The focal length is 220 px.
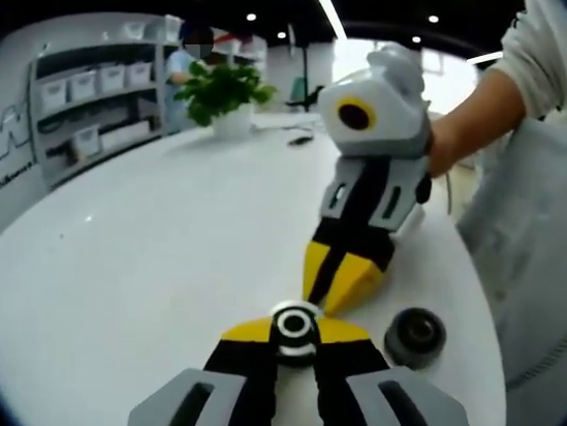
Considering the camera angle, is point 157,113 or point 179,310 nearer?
point 179,310

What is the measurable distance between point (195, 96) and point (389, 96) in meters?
0.706

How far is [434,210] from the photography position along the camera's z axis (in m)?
0.268

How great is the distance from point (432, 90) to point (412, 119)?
221.04 inches

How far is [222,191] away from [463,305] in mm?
351

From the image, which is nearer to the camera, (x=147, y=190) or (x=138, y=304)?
(x=138, y=304)

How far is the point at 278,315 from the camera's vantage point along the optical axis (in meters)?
0.127

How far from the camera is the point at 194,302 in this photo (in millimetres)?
157

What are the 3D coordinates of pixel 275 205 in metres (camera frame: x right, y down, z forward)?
(-0.011, -0.010, 0.295)

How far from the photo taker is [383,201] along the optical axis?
0.451 ft

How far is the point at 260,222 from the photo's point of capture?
257mm

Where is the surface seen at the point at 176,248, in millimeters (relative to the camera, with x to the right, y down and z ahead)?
(-118, 38, 218)

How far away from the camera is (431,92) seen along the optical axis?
12.050ft

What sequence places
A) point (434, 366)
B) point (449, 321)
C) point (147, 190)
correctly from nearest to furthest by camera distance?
point (434, 366), point (449, 321), point (147, 190)

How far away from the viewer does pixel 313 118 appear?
1260 millimetres

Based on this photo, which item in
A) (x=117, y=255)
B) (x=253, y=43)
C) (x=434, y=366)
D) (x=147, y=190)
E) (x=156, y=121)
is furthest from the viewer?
(x=253, y=43)

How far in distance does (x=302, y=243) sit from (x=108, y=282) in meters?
0.212

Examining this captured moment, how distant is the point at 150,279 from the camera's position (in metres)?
0.175

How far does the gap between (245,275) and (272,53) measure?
5842 millimetres

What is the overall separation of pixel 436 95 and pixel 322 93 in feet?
18.470

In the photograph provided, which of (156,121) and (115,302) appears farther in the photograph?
(156,121)

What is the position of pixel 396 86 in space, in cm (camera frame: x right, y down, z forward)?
(7.3, -8.4, 11.3)

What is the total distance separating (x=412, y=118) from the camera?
11.5 cm
